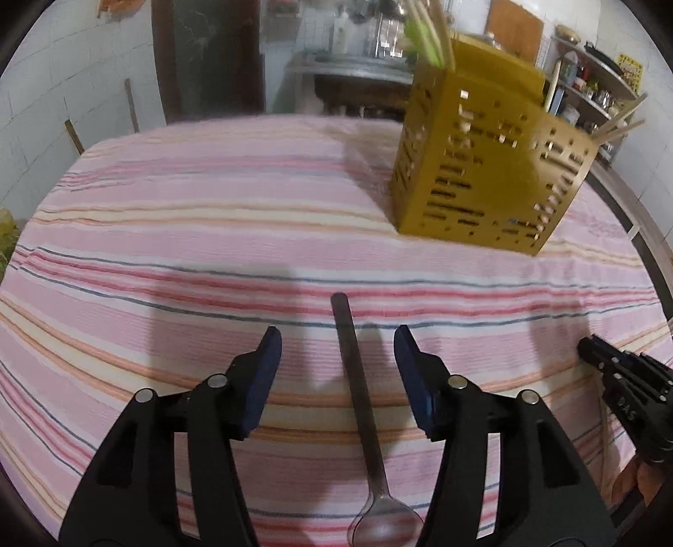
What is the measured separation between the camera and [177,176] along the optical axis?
21.8 cm

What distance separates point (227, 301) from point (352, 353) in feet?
0.265

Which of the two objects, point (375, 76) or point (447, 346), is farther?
point (375, 76)

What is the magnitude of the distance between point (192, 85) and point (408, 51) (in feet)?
3.955

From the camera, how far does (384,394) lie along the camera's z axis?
124 millimetres

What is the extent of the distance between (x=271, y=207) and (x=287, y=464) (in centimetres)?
17.8

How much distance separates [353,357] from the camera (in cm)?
13.6

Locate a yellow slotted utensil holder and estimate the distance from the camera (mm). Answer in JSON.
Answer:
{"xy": [483, 168], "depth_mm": 147}

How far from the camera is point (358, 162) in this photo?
9.93 inches

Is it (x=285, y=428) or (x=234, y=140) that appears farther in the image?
(x=234, y=140)

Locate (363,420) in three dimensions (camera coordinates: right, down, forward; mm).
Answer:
(14, 77, 115)

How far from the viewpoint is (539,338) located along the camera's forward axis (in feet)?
0.480

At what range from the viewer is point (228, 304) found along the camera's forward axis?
0.484 ft

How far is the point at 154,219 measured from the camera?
0.182m

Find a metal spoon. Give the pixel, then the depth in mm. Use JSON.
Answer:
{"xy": [361, 404], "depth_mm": 121}

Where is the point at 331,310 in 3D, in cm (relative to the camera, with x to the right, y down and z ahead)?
(-0.3, 2.5, 15.2)

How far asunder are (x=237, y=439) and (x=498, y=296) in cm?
18.6

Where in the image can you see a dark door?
[210, 55]

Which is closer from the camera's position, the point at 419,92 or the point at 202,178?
the point at 419,92

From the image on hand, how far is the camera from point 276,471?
94 mm
